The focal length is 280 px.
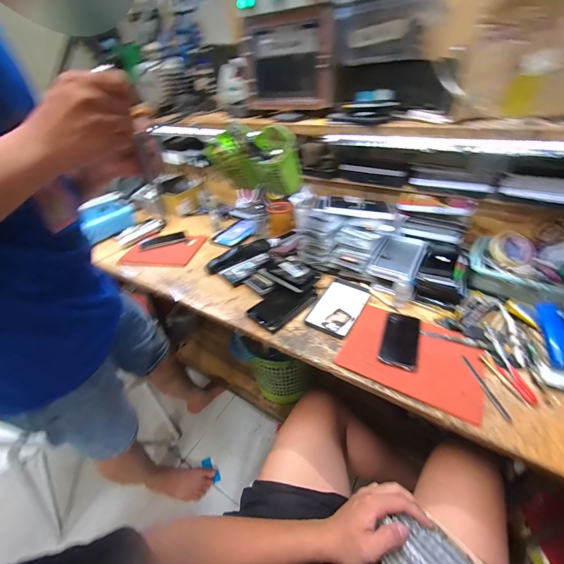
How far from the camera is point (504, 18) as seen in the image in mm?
376

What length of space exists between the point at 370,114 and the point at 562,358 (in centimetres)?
56.8

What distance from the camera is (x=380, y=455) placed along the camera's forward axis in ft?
2.410

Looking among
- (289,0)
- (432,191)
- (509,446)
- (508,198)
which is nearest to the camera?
(509,446)

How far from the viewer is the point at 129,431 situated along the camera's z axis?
644mm

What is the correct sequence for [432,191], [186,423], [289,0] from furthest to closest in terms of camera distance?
[186,423] > [432,191] > [289,0]

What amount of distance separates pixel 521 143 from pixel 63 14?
40.94 inches

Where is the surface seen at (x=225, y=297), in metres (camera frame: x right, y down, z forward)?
(-0.155, 0.041, 0.762)

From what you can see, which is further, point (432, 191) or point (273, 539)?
point (432, 191)

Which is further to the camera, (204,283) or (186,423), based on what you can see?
(186,423)

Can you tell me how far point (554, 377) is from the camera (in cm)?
49.9

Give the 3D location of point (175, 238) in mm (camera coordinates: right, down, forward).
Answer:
(-397, -160, 1037)

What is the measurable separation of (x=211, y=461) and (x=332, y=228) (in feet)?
3.205

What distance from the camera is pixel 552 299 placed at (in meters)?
0.584

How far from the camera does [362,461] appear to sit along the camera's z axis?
70.3 centimetres

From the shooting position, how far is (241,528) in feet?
1.263

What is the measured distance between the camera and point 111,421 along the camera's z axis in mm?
580

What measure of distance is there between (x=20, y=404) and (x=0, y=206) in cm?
34.9

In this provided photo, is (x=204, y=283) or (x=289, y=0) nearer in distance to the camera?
(x=289, y=0)

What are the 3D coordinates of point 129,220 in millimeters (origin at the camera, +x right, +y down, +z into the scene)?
(-611, -246, 1119)

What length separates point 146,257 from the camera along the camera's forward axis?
95.5 cm

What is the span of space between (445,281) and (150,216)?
1.132 m

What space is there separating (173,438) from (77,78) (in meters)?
1.165
